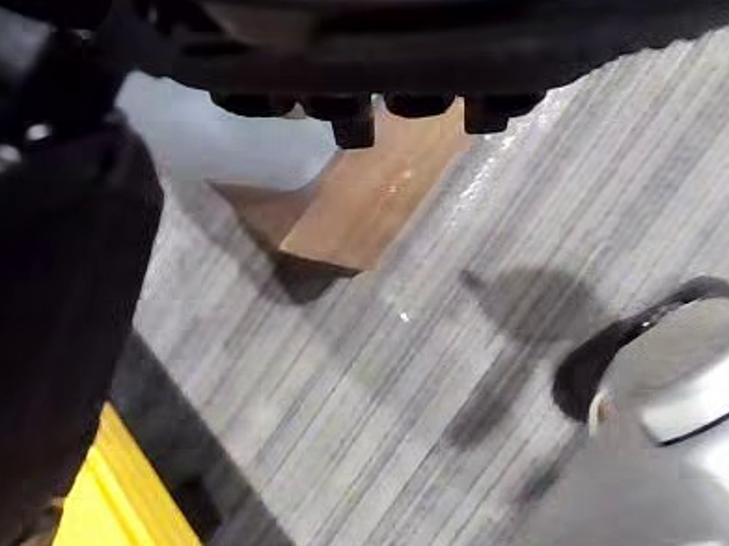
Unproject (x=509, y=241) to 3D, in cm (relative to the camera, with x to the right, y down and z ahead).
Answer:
(16.6, -3.6, 66.0)

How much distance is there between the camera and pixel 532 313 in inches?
25.37

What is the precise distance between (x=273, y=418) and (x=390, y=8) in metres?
0.746

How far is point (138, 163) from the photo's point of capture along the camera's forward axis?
0.191ft

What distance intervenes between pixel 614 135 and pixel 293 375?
0.479 metres

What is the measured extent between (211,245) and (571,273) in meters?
0.490

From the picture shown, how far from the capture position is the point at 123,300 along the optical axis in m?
0.065

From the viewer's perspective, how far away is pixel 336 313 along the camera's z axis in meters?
0.734

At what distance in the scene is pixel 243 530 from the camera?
0.747 metres

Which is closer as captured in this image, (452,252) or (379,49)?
(379,49)

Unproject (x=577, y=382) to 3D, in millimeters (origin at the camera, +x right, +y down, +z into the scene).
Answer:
(221, 114, 622)

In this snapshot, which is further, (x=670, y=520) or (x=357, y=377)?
(x=357, y=377)

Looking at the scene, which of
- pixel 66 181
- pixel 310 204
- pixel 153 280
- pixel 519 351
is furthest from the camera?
pixel 153 280

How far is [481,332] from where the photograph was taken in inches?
26.09

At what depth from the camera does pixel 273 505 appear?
736 mm

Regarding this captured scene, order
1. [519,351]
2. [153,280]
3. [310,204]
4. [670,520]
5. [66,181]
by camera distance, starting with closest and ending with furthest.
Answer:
[66,181] → [670,520] → [310,204] → [519,351] → [153,280]

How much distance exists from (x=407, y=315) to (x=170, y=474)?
0.402m

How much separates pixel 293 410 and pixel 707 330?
0.550 meters

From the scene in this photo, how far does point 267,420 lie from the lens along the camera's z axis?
75.3 cm

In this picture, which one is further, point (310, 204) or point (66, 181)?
point (310, 204)

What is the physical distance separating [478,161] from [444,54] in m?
0.652

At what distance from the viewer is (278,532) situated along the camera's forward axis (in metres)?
0.729

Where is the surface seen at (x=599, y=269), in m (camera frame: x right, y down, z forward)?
(0.249, -0.005, 0.622)
